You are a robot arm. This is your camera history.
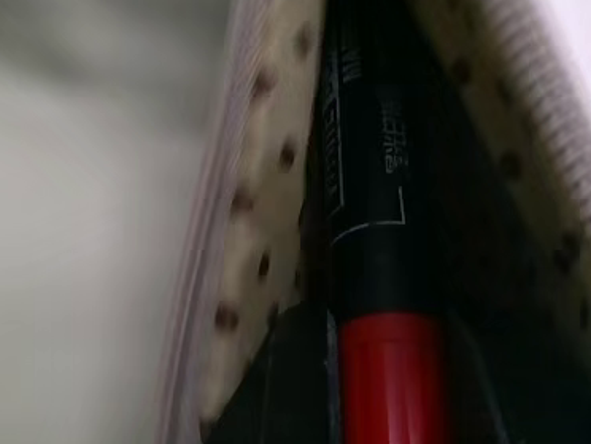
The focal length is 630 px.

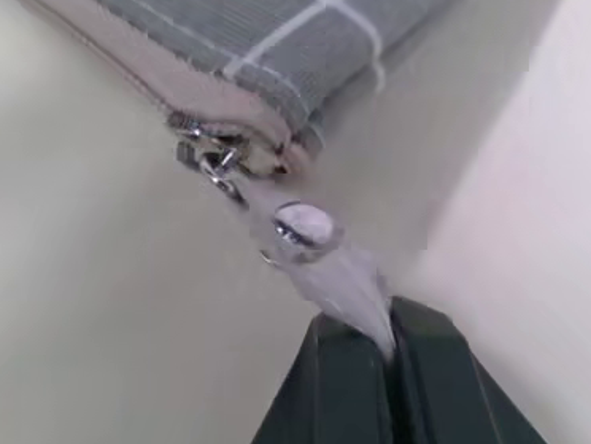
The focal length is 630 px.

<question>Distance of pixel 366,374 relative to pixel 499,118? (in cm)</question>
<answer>7 centimetres.</answer>
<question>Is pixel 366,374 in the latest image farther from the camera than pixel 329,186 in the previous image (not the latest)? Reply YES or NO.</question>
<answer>NO.</answer>
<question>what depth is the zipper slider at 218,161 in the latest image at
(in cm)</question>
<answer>10 centimetres.</answer>
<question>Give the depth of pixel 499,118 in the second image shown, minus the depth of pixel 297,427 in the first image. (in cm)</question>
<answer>6 centimetres.</answer>
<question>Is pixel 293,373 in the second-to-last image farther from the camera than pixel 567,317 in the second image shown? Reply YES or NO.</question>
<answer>NO.</answer>
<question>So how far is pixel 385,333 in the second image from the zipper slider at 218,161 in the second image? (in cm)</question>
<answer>4 centimetres.</answer>
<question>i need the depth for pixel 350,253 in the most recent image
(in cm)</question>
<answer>9 centimetres.</answer>
